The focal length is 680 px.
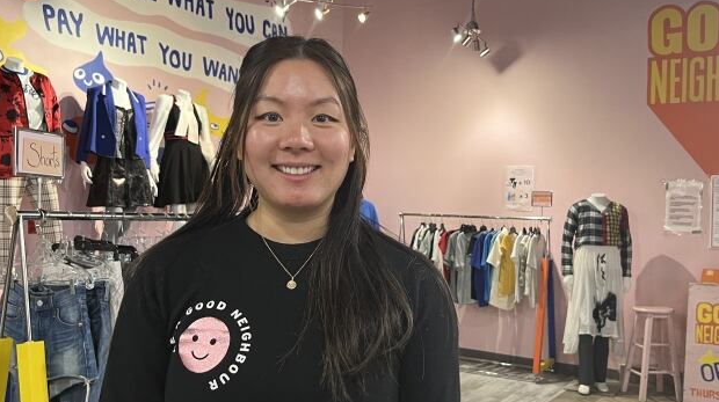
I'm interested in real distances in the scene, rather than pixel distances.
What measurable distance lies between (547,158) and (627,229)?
3.36 feet

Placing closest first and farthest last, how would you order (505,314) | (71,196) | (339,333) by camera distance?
(339,333), (71,196), (505,314)

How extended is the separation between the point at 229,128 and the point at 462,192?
17.6 ft

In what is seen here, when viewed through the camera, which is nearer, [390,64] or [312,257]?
[312,257]

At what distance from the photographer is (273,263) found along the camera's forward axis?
1101mm

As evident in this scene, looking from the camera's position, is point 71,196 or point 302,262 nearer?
point 302,262

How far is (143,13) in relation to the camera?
17.5 ft

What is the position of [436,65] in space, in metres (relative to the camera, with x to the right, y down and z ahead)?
(0.74, -1.30, 6.56)

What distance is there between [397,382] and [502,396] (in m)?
4.26

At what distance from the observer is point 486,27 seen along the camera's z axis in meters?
6.24

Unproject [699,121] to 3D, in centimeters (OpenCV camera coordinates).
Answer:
(264, -62, 521)

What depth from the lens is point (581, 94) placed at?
18.7 ft

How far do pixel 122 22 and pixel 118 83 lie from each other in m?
0.69

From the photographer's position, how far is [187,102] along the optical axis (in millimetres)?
5189

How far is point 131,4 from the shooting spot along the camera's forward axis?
5.24 meters

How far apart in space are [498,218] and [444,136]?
105 centimetres

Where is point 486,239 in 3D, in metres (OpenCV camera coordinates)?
(1.10, 0.33, 5.87)

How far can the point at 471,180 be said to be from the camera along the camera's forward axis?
250 inches

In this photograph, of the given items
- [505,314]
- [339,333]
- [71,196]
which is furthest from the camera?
[505,314]

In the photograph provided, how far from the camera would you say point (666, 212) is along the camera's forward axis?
529 cm

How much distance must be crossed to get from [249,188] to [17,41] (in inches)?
155

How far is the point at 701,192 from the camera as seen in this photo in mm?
5168

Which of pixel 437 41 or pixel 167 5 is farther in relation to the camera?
pixel 437 41
